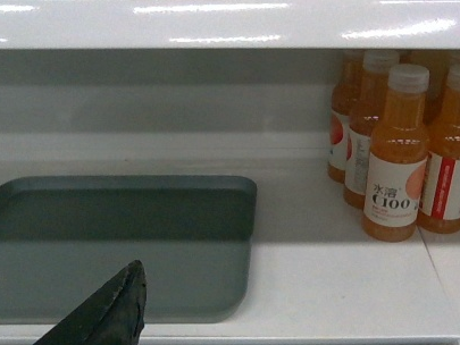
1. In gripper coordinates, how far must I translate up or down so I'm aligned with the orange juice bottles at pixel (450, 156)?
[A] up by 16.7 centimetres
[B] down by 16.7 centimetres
[B]
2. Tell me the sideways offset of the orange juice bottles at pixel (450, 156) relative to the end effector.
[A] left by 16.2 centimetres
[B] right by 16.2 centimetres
[B]
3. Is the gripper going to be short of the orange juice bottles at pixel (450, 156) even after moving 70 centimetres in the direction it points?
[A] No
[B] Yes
[A]
